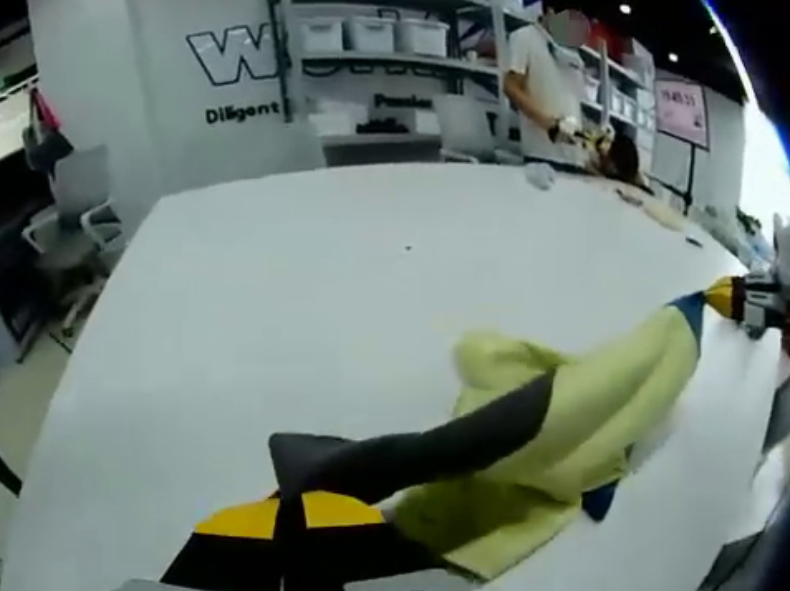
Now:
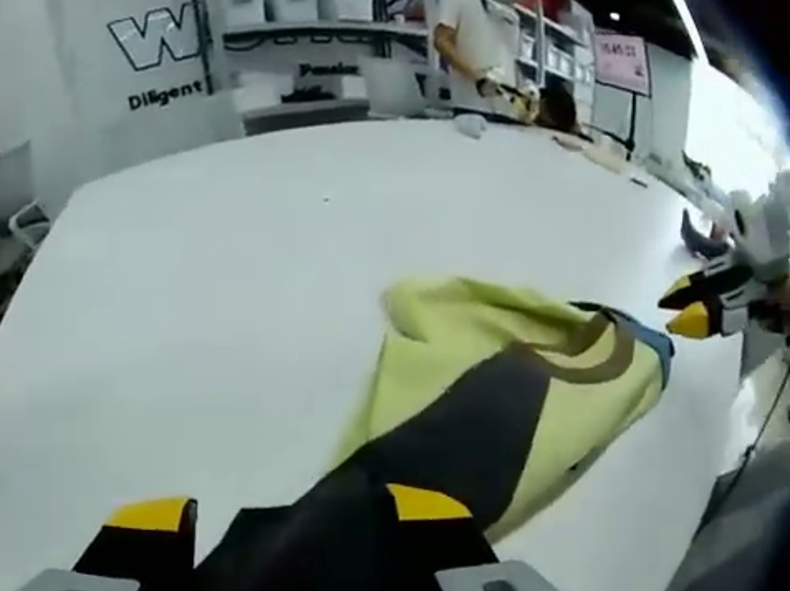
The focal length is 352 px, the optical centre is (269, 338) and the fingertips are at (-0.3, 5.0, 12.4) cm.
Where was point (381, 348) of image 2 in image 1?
[455, 404]
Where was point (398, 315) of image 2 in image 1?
[470, 374]
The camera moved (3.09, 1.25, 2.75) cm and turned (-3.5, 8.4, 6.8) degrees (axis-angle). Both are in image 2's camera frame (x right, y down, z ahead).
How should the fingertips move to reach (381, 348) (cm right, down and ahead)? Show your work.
In image 1: (455, 404)
Lens distortion: too large to triangulate
Estimated depth ≈ 23.9 cm
Right of the camera ≈ 7.9 cm
Down from the camera ≈ 0.7 cm
From the fingertips = (right, down, depth) - fingertips = (7.9, 0.7, 23.9) - (-0.3, 5.0, 12.4) = (8.2, -4.3, 11.5) cm
Would the fingertips close on that exact spot? no
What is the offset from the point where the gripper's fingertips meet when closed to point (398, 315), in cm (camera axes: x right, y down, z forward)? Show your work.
In image 1: (470, 374)
Lens distortion: too large to triangulate
Estimated depth ≈ 27.5 cm
Right of the camera ≈ 10.5 cm
Down from the camera ≈ -1.9 cm
From the fingertips = (right, down, depth) - fingertips = (10.5, -1.9, 27.5) - (-0.3, 5.0, 12.4) = (10.8, -6.9, 15.1) cm
Would the fingertips close on that exact spot? no
